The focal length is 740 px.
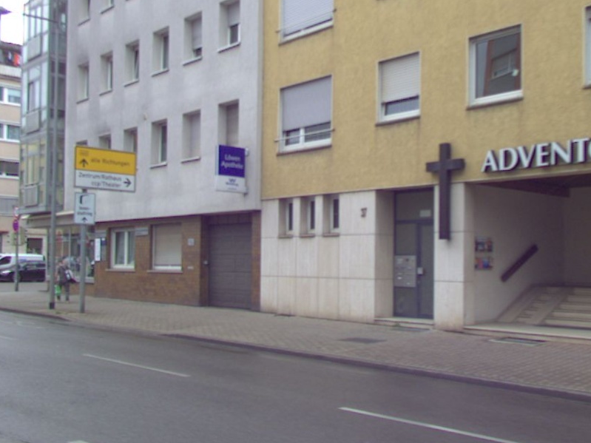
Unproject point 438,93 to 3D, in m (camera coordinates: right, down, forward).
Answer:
(3.03, -2.61, 15.62)

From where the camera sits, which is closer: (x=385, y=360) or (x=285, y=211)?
(x=385, y=360)

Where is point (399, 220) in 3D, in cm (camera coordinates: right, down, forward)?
(245, -1, 1733)

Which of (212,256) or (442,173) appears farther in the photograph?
(212,256)

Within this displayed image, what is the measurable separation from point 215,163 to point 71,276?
738 centimetres

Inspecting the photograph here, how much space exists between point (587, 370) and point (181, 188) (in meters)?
14.5

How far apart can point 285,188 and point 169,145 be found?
5.69m

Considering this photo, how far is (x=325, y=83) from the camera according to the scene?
18469mm

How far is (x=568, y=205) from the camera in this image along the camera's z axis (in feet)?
59.8

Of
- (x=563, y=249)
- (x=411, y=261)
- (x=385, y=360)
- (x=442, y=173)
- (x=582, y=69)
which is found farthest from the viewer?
(x=563, y=249)

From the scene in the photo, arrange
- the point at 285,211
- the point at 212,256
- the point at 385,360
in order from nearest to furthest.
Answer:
the point at 385,360, the point at 285,211, the point at 212,256

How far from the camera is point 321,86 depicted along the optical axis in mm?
18567

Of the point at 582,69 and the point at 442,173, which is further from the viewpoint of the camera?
the point at 442,173

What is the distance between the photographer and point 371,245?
55.8ft

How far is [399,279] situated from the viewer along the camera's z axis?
17.1 meters

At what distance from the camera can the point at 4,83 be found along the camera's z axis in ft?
187

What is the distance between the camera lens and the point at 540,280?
56.8ft

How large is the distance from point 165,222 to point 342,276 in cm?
816

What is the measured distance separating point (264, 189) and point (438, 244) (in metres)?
5.98

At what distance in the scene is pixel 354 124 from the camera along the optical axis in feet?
57.3

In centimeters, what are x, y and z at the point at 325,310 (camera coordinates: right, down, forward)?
(74, 212, 1799)

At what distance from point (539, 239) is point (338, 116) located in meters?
5.55

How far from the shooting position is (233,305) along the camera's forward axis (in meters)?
21.5
